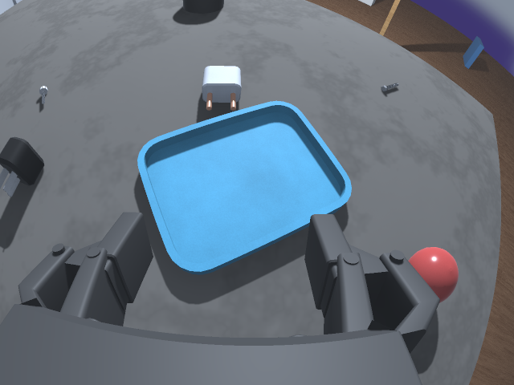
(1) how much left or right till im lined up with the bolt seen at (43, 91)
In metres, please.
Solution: left by 0.207 m
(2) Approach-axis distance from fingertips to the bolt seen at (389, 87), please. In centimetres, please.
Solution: approx. 19.8 cm
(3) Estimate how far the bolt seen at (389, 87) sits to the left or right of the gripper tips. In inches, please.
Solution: right by 6.4 in
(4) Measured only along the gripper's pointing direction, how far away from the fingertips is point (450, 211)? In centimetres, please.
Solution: approx. 8.5 cm
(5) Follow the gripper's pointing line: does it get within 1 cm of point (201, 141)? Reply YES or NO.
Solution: NO
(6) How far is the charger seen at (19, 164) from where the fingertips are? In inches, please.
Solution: approx. 6.6 in
